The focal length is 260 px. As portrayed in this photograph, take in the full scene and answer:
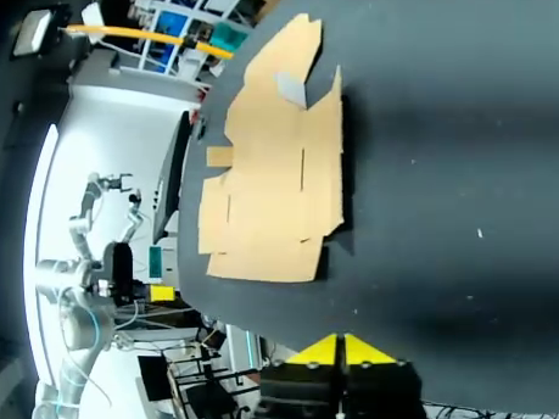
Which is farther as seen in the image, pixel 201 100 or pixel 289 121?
pixel 201 100

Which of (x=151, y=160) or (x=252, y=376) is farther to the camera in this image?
(x=151, y=160)

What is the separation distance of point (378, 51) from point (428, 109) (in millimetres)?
89

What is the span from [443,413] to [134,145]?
393.7 cm

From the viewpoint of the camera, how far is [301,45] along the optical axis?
30.2 cm

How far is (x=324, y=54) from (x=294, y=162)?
0.138 metres

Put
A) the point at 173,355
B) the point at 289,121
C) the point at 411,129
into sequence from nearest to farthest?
the point at 411,129
the point at 289,121
the point at 173,355

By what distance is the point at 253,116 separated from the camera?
0.382 meters

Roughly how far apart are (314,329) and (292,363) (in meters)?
0.143

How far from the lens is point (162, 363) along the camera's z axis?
1579mm

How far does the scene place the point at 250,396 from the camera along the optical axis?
191.9cm

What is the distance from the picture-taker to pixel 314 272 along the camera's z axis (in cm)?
21.1

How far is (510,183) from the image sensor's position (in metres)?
0.091

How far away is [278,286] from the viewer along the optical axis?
259mm

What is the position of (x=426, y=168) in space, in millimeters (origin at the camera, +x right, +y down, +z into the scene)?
(89, -28, 137)

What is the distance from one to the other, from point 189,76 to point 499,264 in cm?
392.6

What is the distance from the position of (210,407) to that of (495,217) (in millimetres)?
2850

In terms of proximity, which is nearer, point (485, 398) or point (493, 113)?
point (485, 398)

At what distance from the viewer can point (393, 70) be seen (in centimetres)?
16.9

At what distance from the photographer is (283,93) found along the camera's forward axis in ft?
0.767

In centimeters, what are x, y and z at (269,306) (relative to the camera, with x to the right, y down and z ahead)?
(-1.4, 10.7, 27.1)

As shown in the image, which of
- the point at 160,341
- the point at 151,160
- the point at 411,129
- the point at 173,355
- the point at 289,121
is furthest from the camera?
the point at 151,160

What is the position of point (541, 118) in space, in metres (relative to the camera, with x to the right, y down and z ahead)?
(0.132, -0.057, 0.075)
